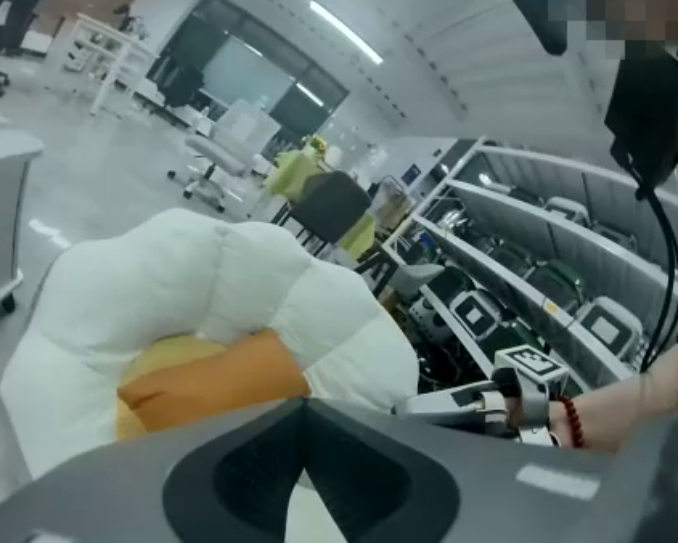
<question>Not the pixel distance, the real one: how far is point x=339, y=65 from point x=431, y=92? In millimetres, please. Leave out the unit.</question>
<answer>1864</answer>
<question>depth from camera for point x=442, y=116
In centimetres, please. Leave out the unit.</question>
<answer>332</answer>
